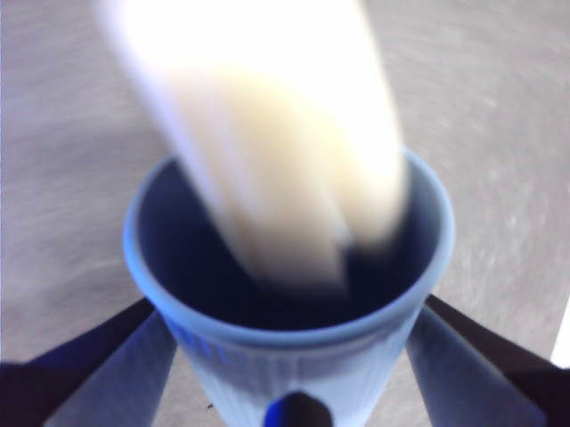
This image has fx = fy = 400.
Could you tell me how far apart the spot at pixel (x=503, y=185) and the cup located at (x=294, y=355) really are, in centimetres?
41.5 centimetres
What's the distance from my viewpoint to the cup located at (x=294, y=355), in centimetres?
6.9 centimetres
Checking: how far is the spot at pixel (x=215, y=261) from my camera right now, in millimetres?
133 millimetres
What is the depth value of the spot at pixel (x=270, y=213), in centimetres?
13.9 centimetres
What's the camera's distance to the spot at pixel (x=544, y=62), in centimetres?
40.5 centimetres
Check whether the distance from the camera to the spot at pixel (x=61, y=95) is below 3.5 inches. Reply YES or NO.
NO
